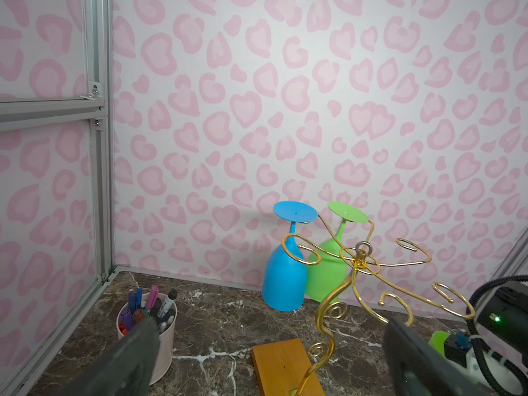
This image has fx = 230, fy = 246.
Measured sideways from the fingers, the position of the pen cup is 0.188 meters left.
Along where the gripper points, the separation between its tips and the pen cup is 0.189 meters.
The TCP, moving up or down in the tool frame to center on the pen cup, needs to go 0.344 meters down.
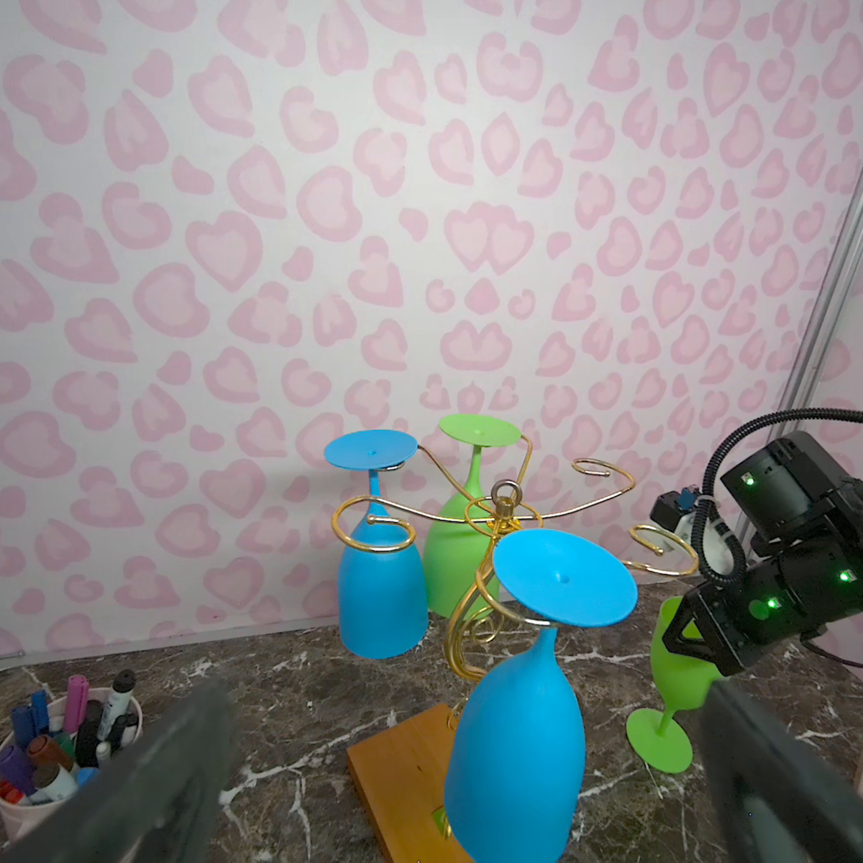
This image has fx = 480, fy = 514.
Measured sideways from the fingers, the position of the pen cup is 0.313 meters left.
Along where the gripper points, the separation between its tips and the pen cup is 0.123 meters.
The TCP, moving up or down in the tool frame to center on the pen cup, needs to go 0.287 meters down.
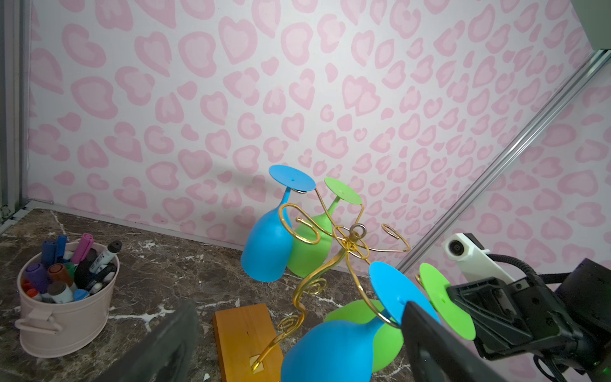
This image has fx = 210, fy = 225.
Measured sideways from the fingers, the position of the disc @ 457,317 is 0.164 meters right.
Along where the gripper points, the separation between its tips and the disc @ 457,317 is 0.079 meters.
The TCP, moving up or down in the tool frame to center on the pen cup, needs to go 0.176 meters down.
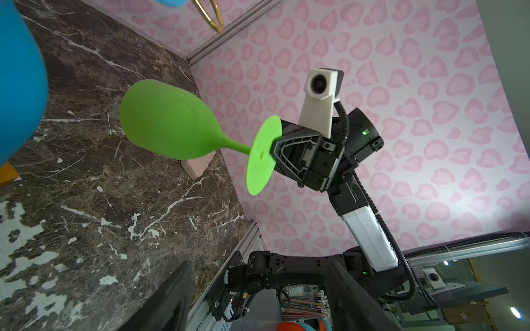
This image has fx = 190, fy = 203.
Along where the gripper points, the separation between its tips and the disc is 0.096 meters.
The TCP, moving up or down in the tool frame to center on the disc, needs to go 0.007 meters up.
